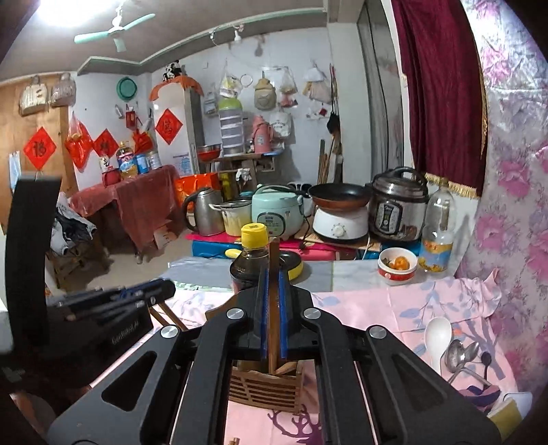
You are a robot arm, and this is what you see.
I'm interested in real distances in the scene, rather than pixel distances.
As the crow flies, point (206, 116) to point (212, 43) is 0.98 meters.
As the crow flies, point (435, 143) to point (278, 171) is 1.73 meters.
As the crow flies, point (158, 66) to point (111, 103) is 0.83 meters.
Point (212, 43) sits 1.79 meters from the camera.
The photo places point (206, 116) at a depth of 2.27 meters.
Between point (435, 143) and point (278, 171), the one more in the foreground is point (435, 143).
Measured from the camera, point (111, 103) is 1.79 meters away.
